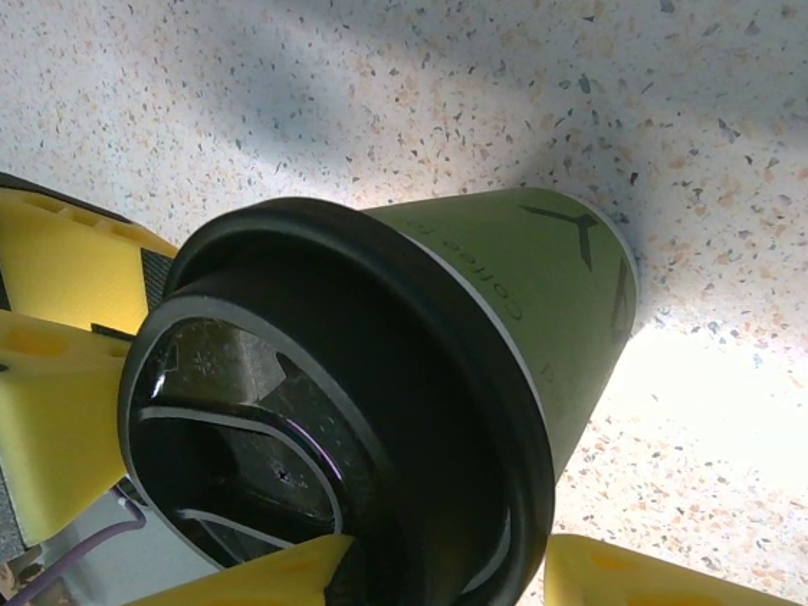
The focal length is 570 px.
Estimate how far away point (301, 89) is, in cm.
21.3
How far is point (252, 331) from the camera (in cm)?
8.0
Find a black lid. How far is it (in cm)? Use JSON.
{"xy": [386, 406], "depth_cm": 7.6}
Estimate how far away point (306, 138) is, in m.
0.221
